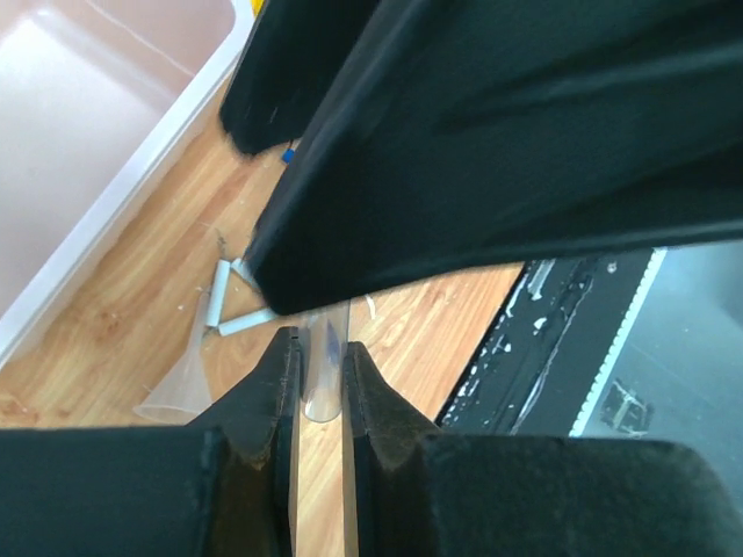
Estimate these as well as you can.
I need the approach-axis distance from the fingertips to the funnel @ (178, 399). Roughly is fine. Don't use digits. nine centimetres
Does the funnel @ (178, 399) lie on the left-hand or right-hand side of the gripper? left
